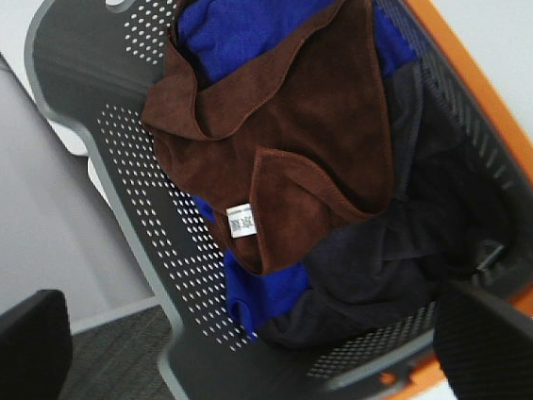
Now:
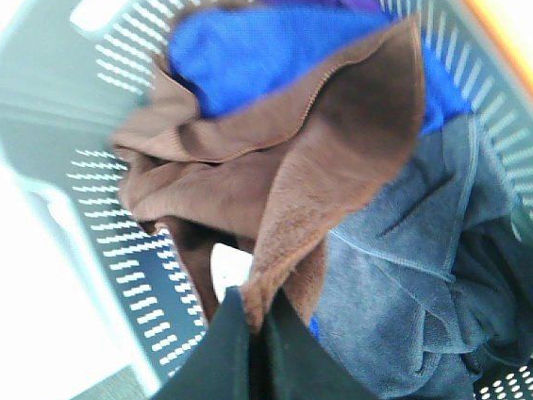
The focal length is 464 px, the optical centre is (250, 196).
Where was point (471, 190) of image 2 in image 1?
[419, 124]
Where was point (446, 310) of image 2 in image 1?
[401, 223]
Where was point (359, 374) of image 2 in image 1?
[332, 282]
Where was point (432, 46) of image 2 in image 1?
[382, 5]
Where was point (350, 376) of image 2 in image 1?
on the gripper
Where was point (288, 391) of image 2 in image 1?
on the gripper
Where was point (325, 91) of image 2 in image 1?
[303, 51]
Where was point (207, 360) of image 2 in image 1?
on the gripper
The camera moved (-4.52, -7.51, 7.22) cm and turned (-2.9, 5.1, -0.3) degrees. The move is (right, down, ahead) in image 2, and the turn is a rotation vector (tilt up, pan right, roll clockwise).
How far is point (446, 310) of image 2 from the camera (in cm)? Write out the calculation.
In image 1: (401, 223)
Lens distortion: small
Corrected for the turn = (401, 223) rotated by (2.9, -5.1, 0.3) degrees = (356, 200)
Disparity in y = 200 - 310 = -110 px
Pixels from centre = 200 - 196 = 4 px
Depth = (focal length * move down - pixels from centre * move ahead) / disparity = (464 * (-7.51) - 4 * 7.22) / (-110) = (-3484.64 - 28.88) / (-110) = -3513.52 / (-110) = 31.9 cm
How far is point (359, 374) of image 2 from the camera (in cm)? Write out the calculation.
In image 1: (332, 282)
Lens distortion: small
Corrected for the turn = (332, 282) rotated by (2.9, -5.1, 0.3) degrees = (289, 257)
Disparity in y = 257 - 374 = -117 px
Pixels from centre = 257 - 196 = 61 px
Depth = (focal length * move down - pixels from centre * move ahead) / disparity = (464 * (-7.51) - 61 * 7.22) / (-117) = (-3484.64 - 440.42) / (-117) = -3925.06 / (-117) = 33.5 cm
